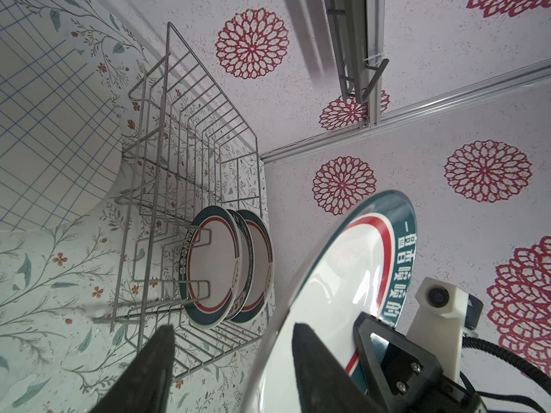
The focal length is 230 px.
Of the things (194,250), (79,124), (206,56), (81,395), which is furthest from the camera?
(206,56)

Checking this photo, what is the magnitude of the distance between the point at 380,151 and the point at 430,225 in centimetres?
26.8

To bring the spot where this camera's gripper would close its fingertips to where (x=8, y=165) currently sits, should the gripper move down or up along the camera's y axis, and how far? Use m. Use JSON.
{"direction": "up", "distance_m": 0.092}

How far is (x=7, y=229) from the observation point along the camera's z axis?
18.7 centimetres

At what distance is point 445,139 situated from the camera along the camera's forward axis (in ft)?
2.63

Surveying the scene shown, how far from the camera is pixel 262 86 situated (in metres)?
0.66

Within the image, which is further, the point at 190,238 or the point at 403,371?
the point at 190,238

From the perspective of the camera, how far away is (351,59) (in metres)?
0.46

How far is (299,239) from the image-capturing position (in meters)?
0.91

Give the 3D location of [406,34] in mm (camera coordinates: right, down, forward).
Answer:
(287, -361, 579)

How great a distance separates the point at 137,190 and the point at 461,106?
932 millimetres

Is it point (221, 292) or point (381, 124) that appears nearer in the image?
point (221, 292)

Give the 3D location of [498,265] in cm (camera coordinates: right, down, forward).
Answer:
(55.3, 13.9, 70.1)

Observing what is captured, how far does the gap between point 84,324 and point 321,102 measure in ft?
2.54

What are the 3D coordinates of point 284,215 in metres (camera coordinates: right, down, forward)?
(0.025, 0.035, 0.952)

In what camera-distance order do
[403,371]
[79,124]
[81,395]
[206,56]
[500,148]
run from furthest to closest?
[500,148] > [206,56] > [79,124] > [403,371] > [81,395]

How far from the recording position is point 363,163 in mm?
881

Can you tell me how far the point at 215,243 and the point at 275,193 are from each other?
62.3 centimetres

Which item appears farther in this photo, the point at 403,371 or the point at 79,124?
the point at 79,124

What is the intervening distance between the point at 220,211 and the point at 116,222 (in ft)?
0.52

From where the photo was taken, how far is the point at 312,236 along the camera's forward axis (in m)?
0.90

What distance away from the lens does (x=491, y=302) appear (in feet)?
2.27

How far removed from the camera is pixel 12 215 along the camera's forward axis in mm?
194

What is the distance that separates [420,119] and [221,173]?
670 millimetres

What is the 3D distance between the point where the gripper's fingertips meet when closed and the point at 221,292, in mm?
267

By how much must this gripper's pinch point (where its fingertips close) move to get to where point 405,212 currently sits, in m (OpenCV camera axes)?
(0.109, -0.047, 0.094)

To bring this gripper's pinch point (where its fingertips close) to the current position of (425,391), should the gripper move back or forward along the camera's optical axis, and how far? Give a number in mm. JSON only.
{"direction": "back", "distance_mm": 24}
